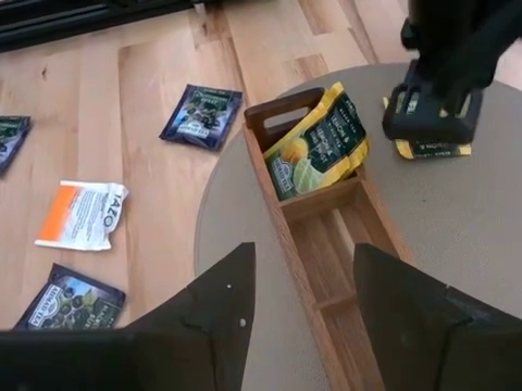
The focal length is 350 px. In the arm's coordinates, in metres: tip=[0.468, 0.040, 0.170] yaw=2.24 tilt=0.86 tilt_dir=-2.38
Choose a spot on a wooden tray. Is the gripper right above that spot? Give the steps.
Wooden tray: at (330, 218)
Where the gripper would land: (312, 325)
Offset right in the picture ≈ 0.019 m
Offset up in the picture ≈ 0.092 m
Picture right, in the arm's axes = (cos(yaw), sin(yaw)) = (cos(2.24), sin(2.24)) = (-0.620, 0.784)
Picture up, in the arm's axes = (-sin(yaw), cos(yaw)) = (-0.784, -0.620)
Move = offset right * picture right + offset up * picture up = 0.019 * (-0.620, 0.784) + 0.092 * (-0.784, -0.620) = (-0.084, -0.042) m
Goal = tip + move = (0.468, 0.040) + (-0.084, -0.042) = (0.384, -0.002) m
Distance to move = sqrt((-0.084)^2 + (-0.042)^2) = 0.094 m
Lined up (within 0.02 m)? 0.094 >= 0.02, so no
